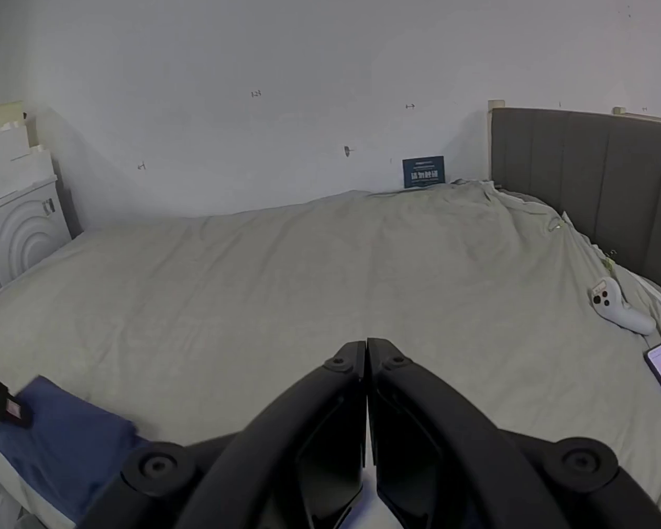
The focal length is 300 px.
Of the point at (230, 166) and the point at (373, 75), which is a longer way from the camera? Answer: The point at (230, 166).
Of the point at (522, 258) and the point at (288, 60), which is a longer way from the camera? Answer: The point at (288, 60).
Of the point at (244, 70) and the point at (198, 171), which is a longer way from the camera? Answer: The point at (198, 171).
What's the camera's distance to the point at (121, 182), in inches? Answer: 48.9 inches from the camera.
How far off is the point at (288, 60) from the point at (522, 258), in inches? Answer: They're about 41.8 inches apart.
